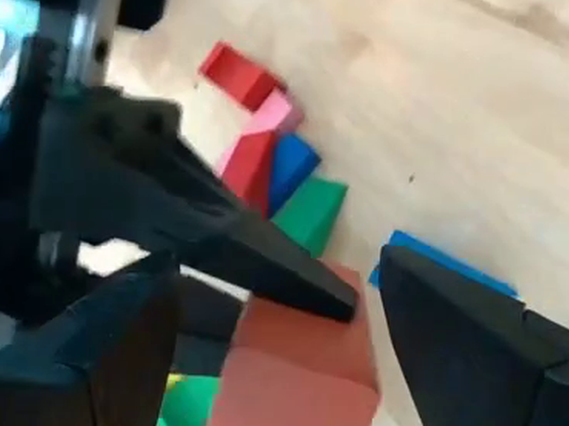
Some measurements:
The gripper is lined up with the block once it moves 0.1 inches to the right and 0.5 inches down.
